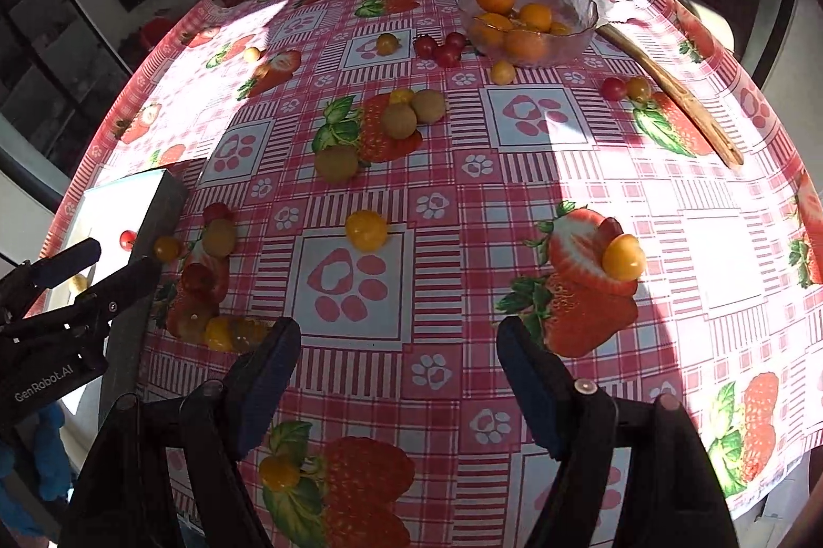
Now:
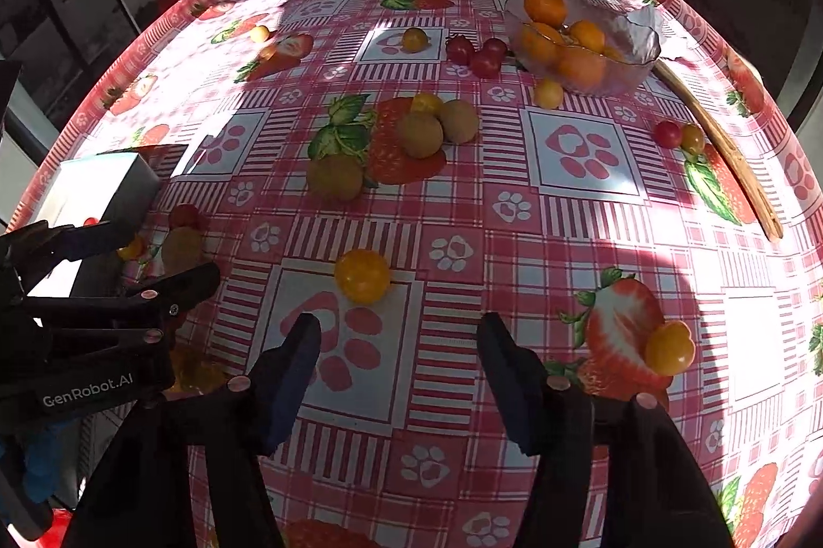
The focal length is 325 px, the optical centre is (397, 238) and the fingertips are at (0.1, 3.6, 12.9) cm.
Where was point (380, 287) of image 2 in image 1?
[381, 237]
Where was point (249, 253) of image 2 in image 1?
[275, 231]
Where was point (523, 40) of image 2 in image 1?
[475, 31]
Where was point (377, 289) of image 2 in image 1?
[378, 239]
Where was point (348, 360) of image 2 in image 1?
[362, 296]
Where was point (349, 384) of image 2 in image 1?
[366, 314]
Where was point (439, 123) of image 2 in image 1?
[412, 110]
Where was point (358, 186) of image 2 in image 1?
[355, 167]
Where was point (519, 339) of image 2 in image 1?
[492, 262]
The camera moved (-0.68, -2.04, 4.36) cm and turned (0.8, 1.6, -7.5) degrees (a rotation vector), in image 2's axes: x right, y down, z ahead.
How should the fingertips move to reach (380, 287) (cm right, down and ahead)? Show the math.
Same point in image 1: (381, 237)
Lens distortion: small
Without the rotation = (381, 237) rotated by (-0.8, -1.6, 7.5) degrees = (372, 239)
Shift in y = 239 − 287 = -48 px
Pixels from centre = 239 − 238 = 1 px
Depth = (focal length × move down − pixels from centre × move ahead) / shift = (325 × (-2.04) − 1 × 4.36) / (-48) = (-663 − 4.36) / (-48) = -667.36 / (-48) = 13.9 cm
Right of the camera = (x − centre x) × depth / focal length = (380 − 397) × 13.9 / 325 = -0.7 cm
Down from the camera = (y − centre y) × depth / focal length = (287 − 238) × 13.9 / 325 = 2.1 cm
From the fingertips = (right, down, depth) − fingertips = (-0.7, 2.1, 13.9) − (0.1, 3.6, 12.9) = (-0.8, -1.5, 1.0) cm
Is that point where the fingertips would close? maybe
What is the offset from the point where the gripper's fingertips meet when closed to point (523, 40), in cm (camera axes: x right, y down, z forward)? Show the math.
Same point in image 1: (475, 31)
Lens distortion: too large to triangulate
Depth ≈ 17.3 cm
Right of the camera ≈ 8.4 cm
Down from the camera ≈ -13.1 cm
From the fingertips = (right, down, depth) − fingertips = (8.4, -13.1, 17.3) − (0.1, 3.6, 12.9) = (8.3, -16.7, 4.4) cm
Is that point where the fingertips would close? no
